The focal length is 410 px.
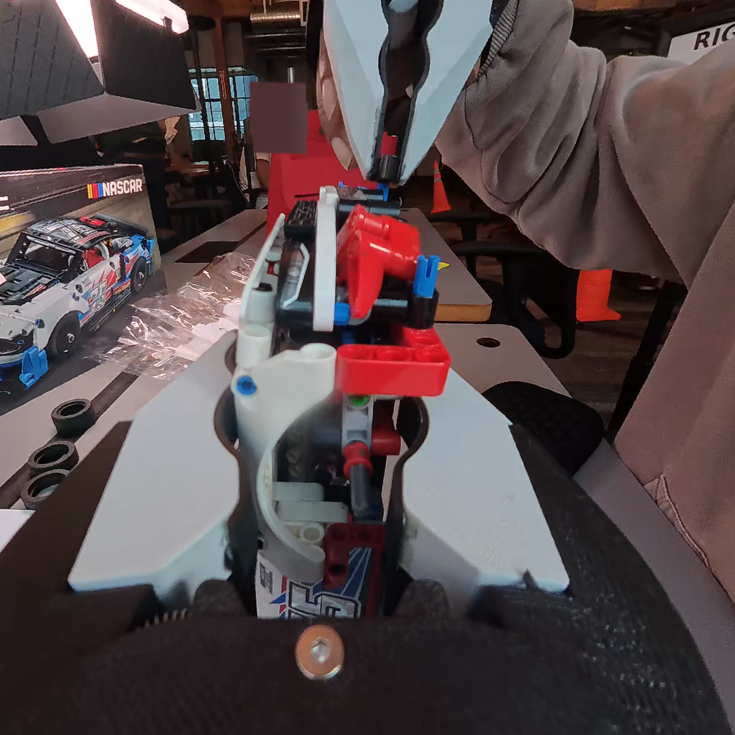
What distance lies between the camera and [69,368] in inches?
20.65

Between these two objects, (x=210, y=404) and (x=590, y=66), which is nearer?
(x=210, y=404)

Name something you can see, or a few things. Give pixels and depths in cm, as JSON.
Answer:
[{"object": "set box", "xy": [48, 266], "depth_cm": 47.0}]

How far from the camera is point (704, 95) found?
0.318 meters

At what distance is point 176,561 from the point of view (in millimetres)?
60

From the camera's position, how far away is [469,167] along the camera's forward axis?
1.170 ft

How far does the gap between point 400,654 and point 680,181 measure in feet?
1.325

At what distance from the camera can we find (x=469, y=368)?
0.596m

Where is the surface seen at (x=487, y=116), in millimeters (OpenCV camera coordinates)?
(84, -183, 311)

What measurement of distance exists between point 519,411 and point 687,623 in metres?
0.221

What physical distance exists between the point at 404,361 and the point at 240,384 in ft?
0.118

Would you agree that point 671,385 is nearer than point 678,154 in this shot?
No

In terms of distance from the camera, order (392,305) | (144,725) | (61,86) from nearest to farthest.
(144,725) → (392,305) → (61,86)

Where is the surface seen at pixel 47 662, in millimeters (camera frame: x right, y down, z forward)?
(-41, 38, 47)

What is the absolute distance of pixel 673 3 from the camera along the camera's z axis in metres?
5.431

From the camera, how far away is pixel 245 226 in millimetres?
1406

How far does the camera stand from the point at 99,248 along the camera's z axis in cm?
53.1

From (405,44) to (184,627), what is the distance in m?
0.251
